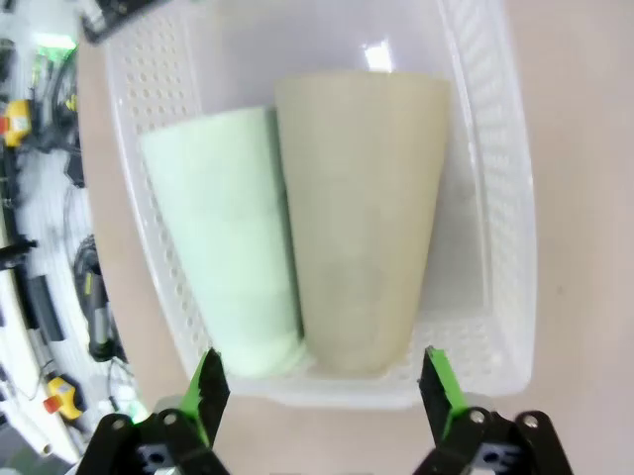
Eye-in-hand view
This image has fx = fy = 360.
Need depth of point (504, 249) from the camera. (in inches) Roughly 8.0 in from the viewpoint.
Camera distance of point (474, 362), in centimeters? Its depth is about 18.9 cm.
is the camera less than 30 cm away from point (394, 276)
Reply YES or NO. YES.
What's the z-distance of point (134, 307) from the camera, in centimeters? Roughly 33.3 cm.
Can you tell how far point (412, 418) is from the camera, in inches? About 10.4 in from the camera.
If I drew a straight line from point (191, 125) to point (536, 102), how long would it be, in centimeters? About 20.2 cm.
